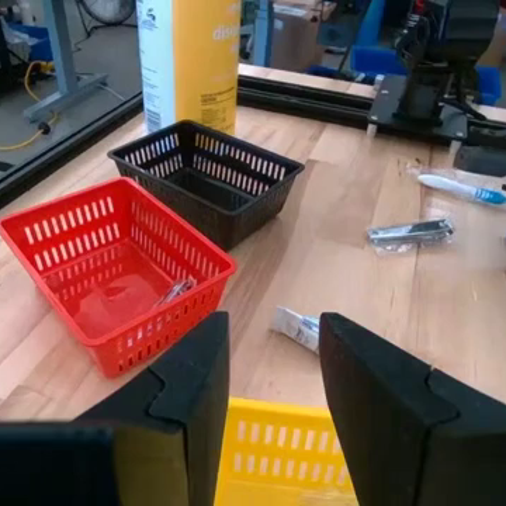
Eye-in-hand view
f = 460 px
For the black basket at pixel x=221, y=180 versus the small white toothpaste tube at pixel x=295, y=325, the item nearer the tool tip is the small white toothpaste tube.
